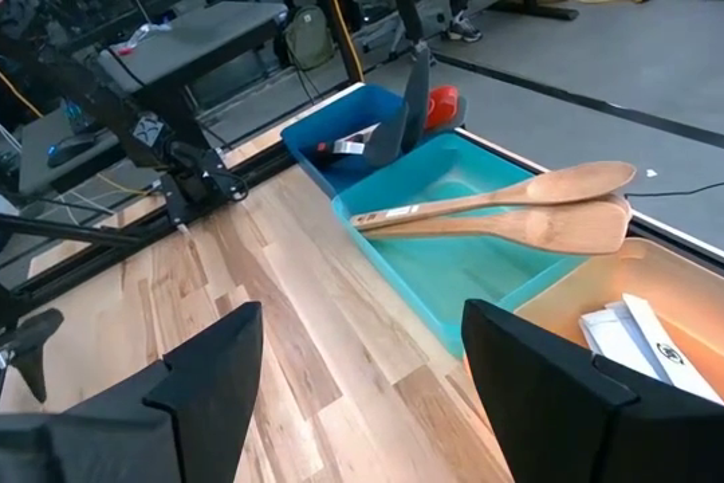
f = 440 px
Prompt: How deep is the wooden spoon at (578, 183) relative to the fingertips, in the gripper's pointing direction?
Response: 283 mm

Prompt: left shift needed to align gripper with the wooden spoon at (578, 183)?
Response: Nope

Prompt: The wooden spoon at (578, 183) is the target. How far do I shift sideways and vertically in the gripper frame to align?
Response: Right: 211 mm; down: 29 mm

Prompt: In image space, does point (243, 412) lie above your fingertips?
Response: Nope

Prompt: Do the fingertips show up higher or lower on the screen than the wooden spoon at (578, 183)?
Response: Lower

